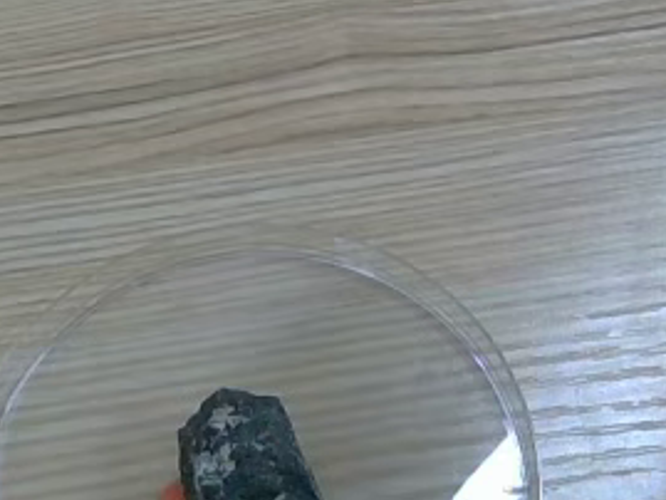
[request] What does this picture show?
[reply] It shows a dark, rock-like piece with whitish patches within the rim of a clear round dish, on a surface with a wood-grain pattern.
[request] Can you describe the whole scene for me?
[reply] A light brown and grey wood-grain surface fills most of the view, with a shiny reflection toward the right. In the lower part is a clear round dish, partly cut off by the edge of the photo. A dark, rough stone with pale patches appears within its rim, with a small bit of orange-red beside it at the bottom.
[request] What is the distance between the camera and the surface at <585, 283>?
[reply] Roughly 0.172 metres
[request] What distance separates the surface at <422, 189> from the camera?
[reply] Roughly 0.184 metres
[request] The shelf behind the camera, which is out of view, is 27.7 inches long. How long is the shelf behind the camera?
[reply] 27.7 inches
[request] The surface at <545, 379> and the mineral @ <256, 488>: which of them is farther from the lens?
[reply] The surface at <545, 379>
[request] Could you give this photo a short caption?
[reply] A dark, rough stone with pale patches sits with a clear round dish on a wood-grain surface.
